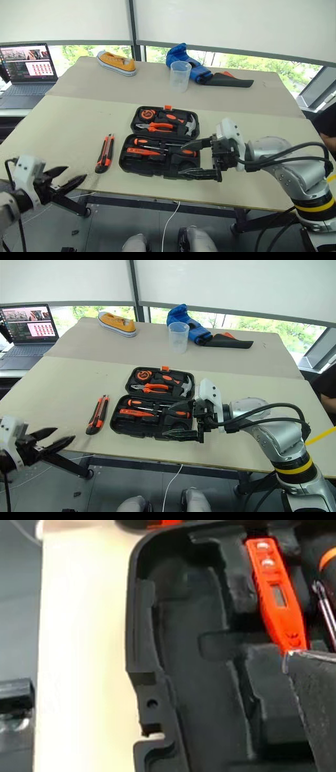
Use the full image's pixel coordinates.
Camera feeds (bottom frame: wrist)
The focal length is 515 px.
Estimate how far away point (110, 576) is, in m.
0.32
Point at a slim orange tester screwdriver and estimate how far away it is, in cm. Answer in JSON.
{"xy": [273, 591], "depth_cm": 26.1}
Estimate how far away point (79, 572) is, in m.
0.32
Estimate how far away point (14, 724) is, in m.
1.08
